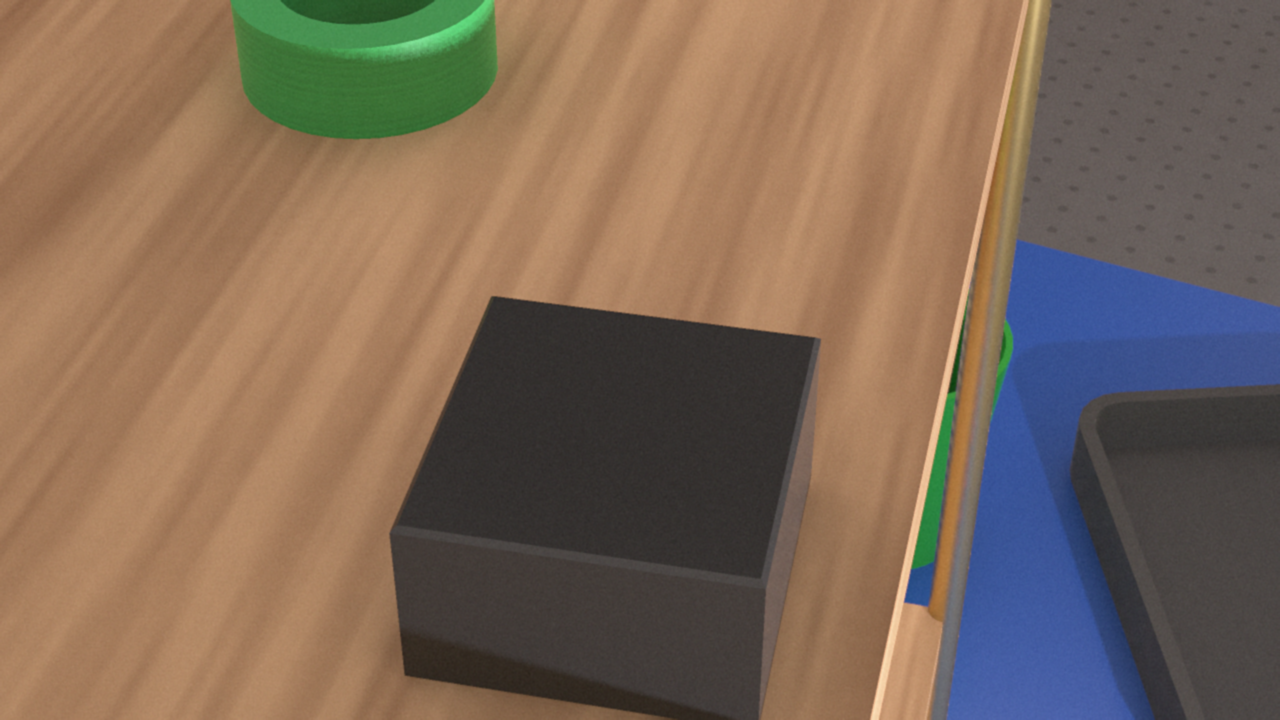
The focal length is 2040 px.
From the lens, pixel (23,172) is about 0.365 m away.
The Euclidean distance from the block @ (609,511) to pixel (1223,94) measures 2.486 m.
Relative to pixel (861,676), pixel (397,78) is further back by 0.093 m.
